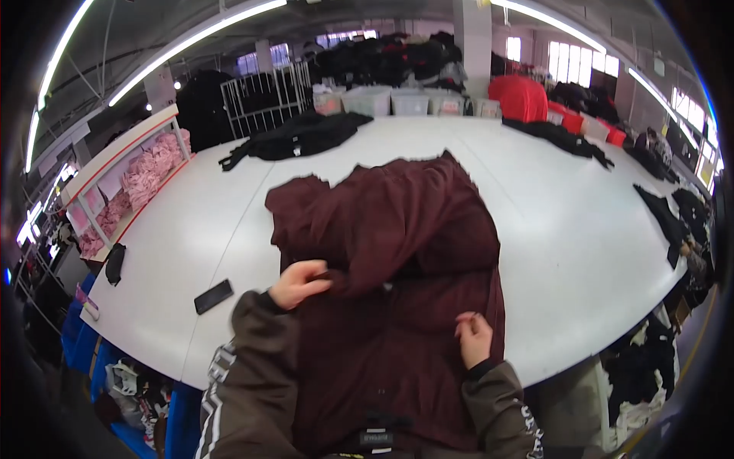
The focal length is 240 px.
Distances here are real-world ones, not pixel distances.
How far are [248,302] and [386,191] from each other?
1.027 feet

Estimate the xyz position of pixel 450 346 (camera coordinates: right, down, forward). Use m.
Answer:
(0.167, 0.237, 0.412)

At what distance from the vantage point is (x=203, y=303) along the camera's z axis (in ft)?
2.055

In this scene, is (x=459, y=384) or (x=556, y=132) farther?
(x=556, y=132)

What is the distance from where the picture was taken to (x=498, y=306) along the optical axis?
18.95 inches

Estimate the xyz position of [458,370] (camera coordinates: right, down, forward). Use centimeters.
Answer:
(17.6, 27.3, 37.0)

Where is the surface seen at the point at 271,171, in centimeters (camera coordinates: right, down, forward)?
(-58.2, -35.1, 132.0)

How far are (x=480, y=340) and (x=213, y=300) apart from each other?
776 millimetres

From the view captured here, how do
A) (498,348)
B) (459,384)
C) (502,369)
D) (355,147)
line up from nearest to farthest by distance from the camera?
1. (502,369)
2. (459,384)
3. (498,348)
4. (355,147)

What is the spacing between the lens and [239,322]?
1.062ft

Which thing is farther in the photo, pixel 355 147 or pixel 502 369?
pixel 355 147

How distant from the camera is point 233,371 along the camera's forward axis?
0.291 meters

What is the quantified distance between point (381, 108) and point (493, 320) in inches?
166.39

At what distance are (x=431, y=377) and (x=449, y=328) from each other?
0.415ft

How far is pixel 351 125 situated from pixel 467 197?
1.264 metres

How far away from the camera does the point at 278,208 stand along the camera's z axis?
0.781 meters

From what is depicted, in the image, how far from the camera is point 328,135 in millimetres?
1447

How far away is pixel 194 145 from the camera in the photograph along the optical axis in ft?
19.157

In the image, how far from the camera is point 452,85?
14.126 ft

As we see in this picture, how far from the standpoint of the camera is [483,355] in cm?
37.6

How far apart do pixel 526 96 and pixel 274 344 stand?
5486 millimetres

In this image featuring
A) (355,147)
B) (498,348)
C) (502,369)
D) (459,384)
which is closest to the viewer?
(502,369)
